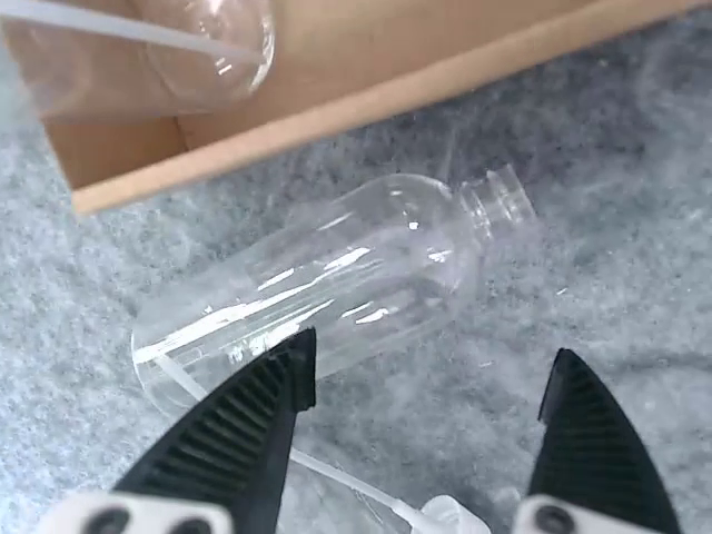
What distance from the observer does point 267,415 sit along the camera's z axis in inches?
3.88

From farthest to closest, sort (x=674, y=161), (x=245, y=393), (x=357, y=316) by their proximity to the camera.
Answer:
(x=357, y=316) → (x=674, y=161) → (x=245, y=393)

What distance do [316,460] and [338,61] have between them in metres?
0.15

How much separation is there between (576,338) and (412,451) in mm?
72

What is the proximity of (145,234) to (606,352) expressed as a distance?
6.78 inches

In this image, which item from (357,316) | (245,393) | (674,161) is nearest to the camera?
(245,393)

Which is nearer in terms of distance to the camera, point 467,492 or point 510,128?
point 510,128

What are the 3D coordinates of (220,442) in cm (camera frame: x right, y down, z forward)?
(-2.6, 3.1, 9.0)

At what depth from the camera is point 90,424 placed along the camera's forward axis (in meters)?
0.23

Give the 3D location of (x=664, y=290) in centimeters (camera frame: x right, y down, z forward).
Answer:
(9.2, 0.7, 15.6)

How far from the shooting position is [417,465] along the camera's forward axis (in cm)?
18.7

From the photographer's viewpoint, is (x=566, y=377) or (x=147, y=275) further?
(x=147, y=275)

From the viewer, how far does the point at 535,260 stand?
0.16m

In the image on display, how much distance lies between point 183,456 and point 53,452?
0.20 metres

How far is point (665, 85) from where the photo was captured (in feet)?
0.47

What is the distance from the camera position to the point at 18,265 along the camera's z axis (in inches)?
8.34

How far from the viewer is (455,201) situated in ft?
0.53

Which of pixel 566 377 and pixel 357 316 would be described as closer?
pixel 566 377

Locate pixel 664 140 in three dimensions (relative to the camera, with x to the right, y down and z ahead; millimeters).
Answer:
(86, -37, 146)

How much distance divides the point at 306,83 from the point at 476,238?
7.7 centimetres

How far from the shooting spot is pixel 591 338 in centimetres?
16.4

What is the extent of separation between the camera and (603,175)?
5.94 inches

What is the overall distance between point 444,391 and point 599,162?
90mm
